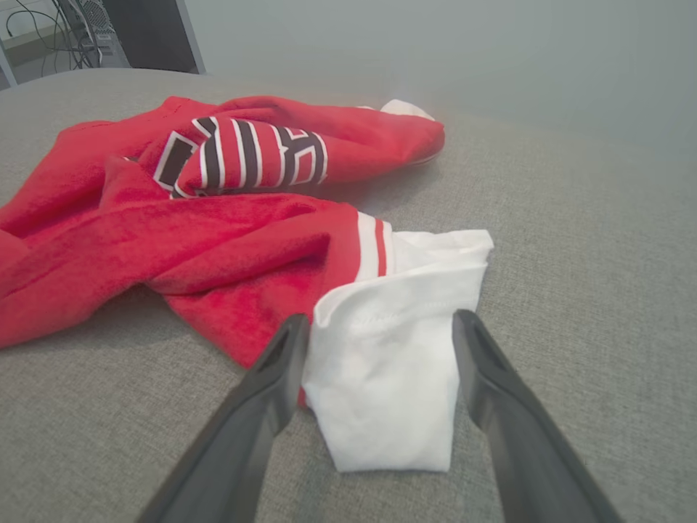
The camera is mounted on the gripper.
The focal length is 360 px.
**Who's closer to the camera, the point at (240, 360) or the point at (587, 103)?**
point at (240, 360)

**Does the point at (465, 115) fall at a range of less than 15 cm from the camera? (Y/N)**
N

**For the log: distance between the point at (465, 115) and the point at (240, 360) in centimetres? Leave out the unit.**
29.6

**From where this photo was taken, how far away is the point at (515, 498) in centimetres? Leave out the unit.**
5.9

**How far back from the lens is the point at (314, 157) in centimetres? Leave out the unit.**
17.2

